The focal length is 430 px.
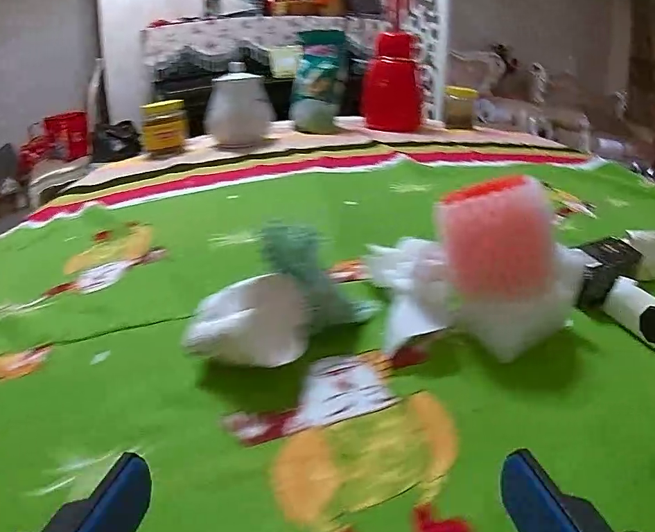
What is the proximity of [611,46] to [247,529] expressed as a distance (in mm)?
5950

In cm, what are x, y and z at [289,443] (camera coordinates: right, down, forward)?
(-2.0, 9.0, 20.3)

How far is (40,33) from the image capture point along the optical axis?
102.32 inches

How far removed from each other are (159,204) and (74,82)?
3.453 m

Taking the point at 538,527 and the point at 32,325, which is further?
the point at 32,325

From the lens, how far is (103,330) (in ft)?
0.951

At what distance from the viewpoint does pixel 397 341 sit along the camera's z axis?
24.6 cm

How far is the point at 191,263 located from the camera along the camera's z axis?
0.379m

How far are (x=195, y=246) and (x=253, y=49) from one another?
7.676 feet

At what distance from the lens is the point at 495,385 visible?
9.33 inches

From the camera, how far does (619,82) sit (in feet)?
13.617

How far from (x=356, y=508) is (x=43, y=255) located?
0.441 metres

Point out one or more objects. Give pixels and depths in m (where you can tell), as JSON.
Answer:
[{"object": "white pot", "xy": [237, 111], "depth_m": 0.751}, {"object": "pink foam net", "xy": [494, 242]}, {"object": "green wad", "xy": [306, 270], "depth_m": 0.257}, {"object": "tipped white cup", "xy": [251, 325], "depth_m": 0.222}, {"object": "red flask", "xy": [390, 83], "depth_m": 0.895}]

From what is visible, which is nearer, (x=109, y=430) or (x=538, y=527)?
(x=538, y=527)

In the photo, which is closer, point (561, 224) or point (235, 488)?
point (235, 488)

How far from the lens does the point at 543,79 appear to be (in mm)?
3518

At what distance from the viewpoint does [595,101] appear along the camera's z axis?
13.152 feet

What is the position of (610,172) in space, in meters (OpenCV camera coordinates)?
(0.585, -0.221, 0.740)
